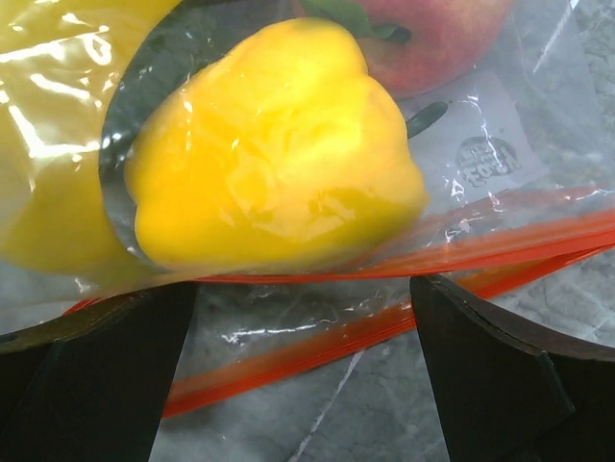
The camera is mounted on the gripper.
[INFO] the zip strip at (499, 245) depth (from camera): 6.1 in
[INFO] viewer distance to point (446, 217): 6.2 in
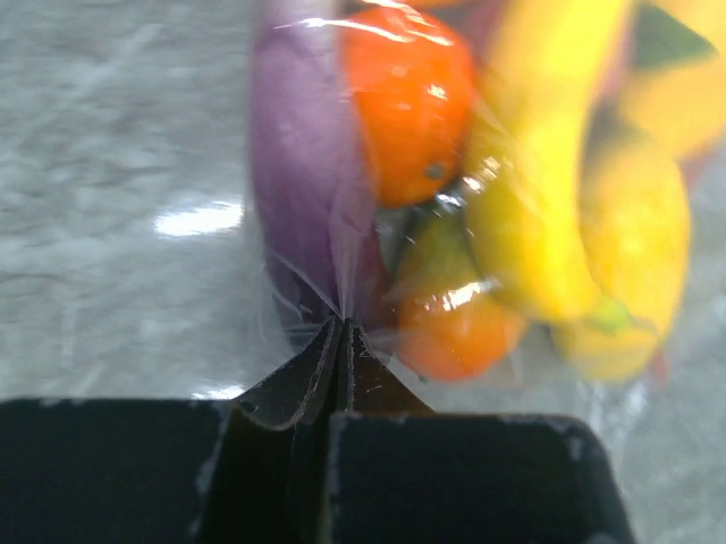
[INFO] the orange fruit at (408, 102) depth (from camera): 6.3 in
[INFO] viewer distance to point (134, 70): 7.8 in
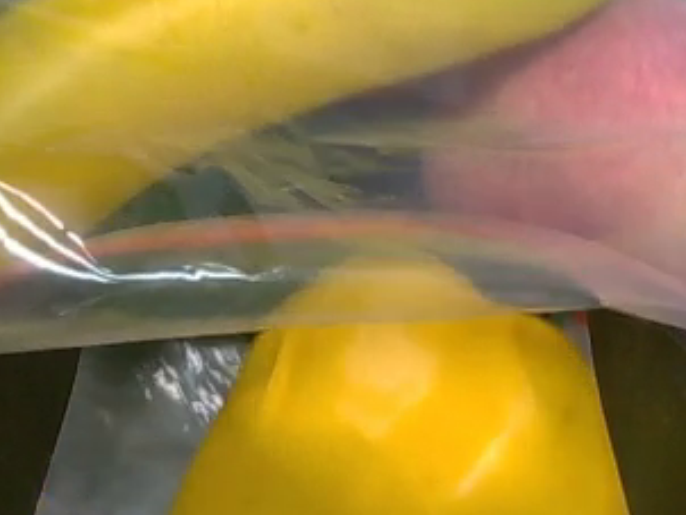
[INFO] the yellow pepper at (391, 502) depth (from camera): 5.7 in
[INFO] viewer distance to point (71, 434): 8.3 in
